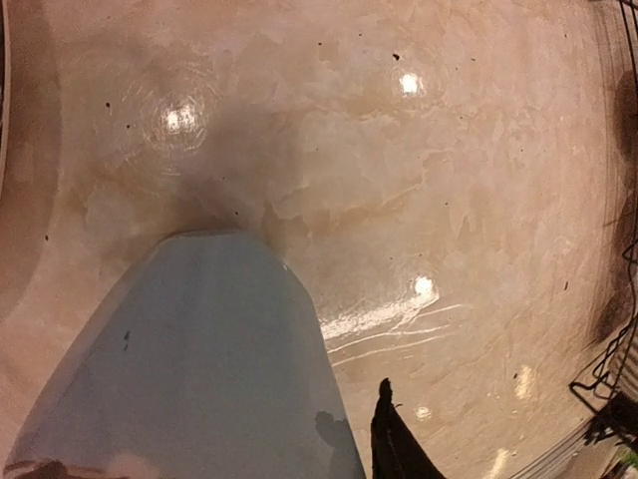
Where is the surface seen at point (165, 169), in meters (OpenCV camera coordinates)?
(-0.064, -0.030, 0.136)

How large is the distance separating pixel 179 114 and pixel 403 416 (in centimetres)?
22.6

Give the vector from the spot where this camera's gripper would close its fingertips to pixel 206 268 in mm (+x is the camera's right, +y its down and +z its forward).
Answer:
(-42, -40, 28)

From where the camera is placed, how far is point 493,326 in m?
0.22

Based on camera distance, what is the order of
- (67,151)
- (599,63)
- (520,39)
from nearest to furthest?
(67,151), (520,39), (599,63)

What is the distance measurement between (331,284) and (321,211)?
1.48 inches

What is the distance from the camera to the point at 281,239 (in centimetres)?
15.9

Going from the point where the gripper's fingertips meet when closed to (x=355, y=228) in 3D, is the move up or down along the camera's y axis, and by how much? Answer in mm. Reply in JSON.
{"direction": "up", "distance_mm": 57}

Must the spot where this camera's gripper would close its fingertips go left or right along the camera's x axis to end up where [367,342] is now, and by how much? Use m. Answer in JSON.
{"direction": "right", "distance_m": 0.025}

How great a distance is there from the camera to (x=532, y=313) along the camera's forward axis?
23.2 cm

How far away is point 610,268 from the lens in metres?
0.26

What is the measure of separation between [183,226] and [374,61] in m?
0.11

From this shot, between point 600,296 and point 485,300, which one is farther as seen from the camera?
point 600,296

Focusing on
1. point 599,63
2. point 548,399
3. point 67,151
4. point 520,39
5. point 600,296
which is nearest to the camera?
point 67,151

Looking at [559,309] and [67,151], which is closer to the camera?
[67,151]

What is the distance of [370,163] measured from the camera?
16.1cm

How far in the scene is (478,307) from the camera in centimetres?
21.0

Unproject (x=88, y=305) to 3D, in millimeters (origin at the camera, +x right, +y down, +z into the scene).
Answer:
(-110, 31, 140)

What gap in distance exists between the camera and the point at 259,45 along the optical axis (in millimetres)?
132

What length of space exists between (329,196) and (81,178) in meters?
0.11

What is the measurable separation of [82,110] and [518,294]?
27.7 cm

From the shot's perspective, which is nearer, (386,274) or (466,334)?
(386,274)

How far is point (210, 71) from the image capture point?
13.0 cm

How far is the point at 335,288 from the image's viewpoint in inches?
6.86

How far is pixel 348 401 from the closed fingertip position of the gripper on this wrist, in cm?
11.6

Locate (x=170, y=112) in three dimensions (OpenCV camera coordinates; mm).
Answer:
(-61, -53, 130)

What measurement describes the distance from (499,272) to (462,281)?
3.2 cm
